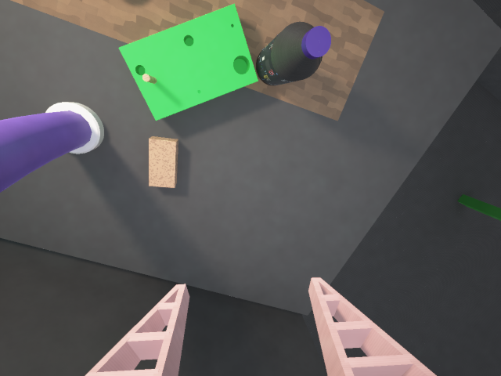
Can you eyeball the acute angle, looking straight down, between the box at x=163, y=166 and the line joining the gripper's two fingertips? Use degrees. 80
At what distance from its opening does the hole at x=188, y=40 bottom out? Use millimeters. 19
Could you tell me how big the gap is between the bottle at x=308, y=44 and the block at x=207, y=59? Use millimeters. 12
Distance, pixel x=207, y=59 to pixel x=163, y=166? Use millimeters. 208
